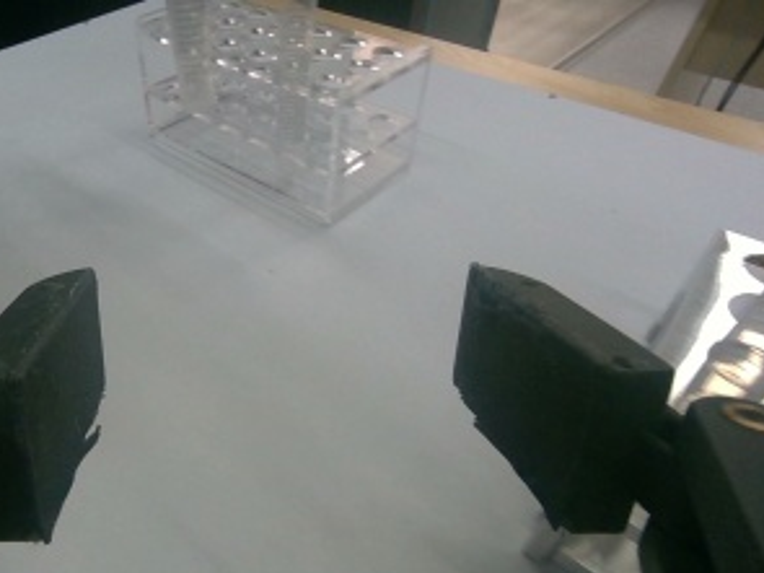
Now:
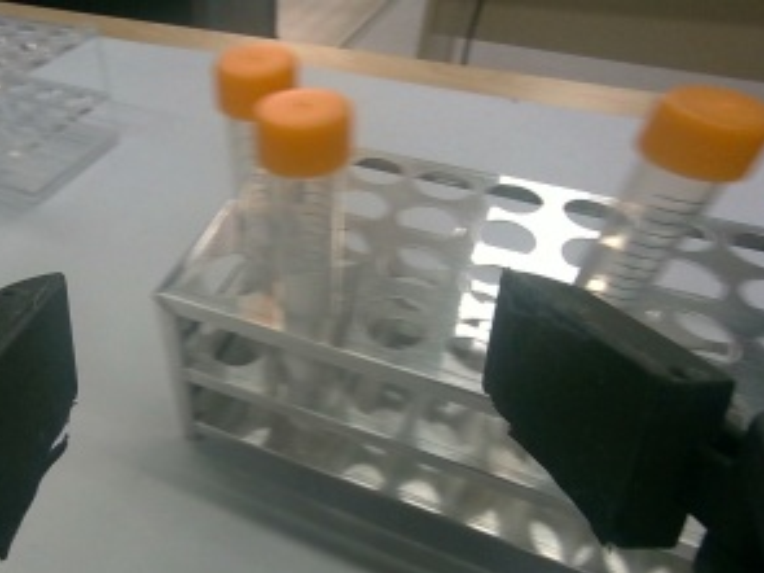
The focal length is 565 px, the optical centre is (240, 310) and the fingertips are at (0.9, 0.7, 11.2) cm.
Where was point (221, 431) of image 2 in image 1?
[577, 559]
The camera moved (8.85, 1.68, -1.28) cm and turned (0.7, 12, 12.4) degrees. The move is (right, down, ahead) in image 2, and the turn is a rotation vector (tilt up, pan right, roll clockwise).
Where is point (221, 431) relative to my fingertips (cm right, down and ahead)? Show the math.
Same point in image 1: (577, 559)
Lens distortion: small
Corrected for the turn = (577, 559) rotated by (-0.7, -12, -12.4) degrees = (474, 483)
Shift in x = 474 − 221 = 253 px
Pixels from centre = 474 − 240 = 234 px
Depth = (focal length × move right − pixels from centre × move ahead) / shift = (565 × 8.85 − 234 × (-1.28)) / 253 = (5000.25 − (-299.52)) / 253 = 5299.77 / 253 = 20.9 cm
Right of the camera = (x − centre x) × depth / focal length = (221 − 240) × 20.9 / 565 = -0.7 cm
Down from the camera = (y − centre y) × depth / focal length = (431 − 310) × 20.9 / 565 = 4.5 cm
From the fingertips = (right, down, depth) − fingertips = (-0.7, 4.5, 20.9) − (0.9, 0.7, 11.2) = (-1.6, 3.8, 9.7) cm
Would the fingertips close on that exact spot? no
